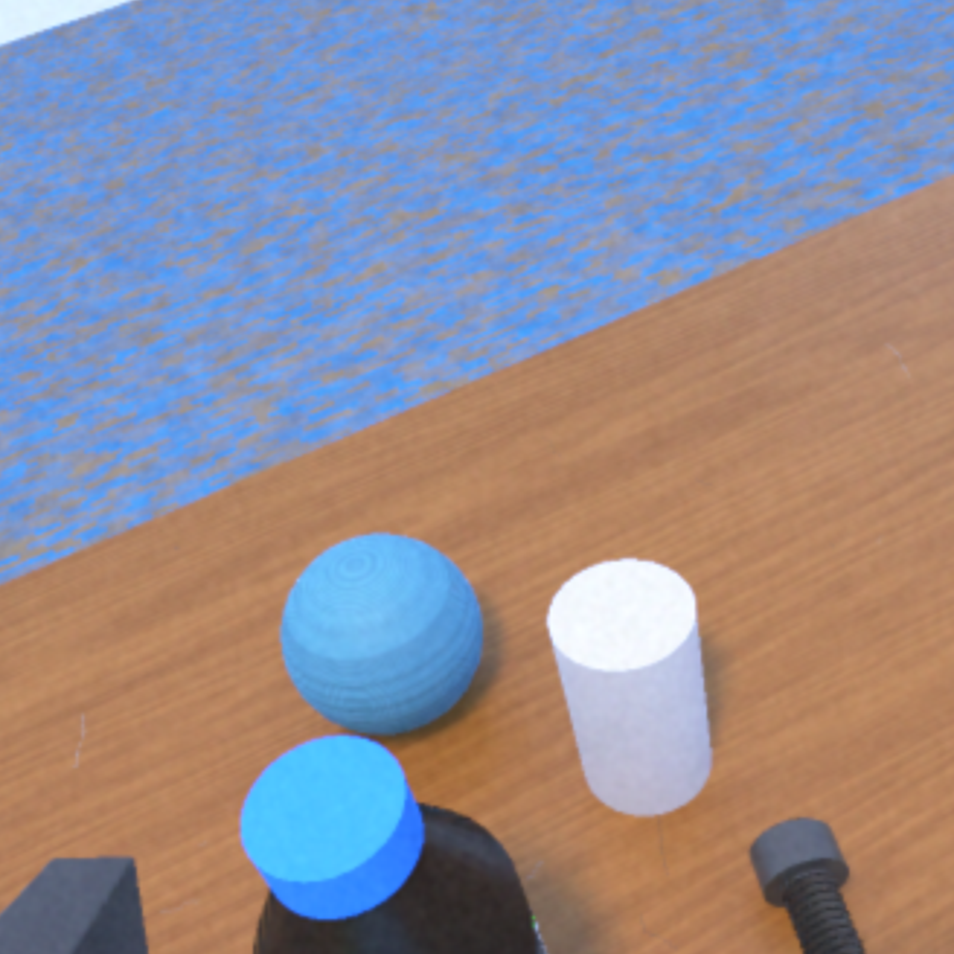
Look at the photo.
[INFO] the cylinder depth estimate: 30.9 centimetres
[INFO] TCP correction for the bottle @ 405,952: left 2.4 centimetres, down 6.2 centimetres
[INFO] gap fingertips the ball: 24.3 centimetres
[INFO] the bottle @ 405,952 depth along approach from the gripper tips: 8.2 centimetres
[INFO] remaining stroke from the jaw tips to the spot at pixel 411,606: 23.8 centimetres
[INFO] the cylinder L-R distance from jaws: right 2.7 centimetres
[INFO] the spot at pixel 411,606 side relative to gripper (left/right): left
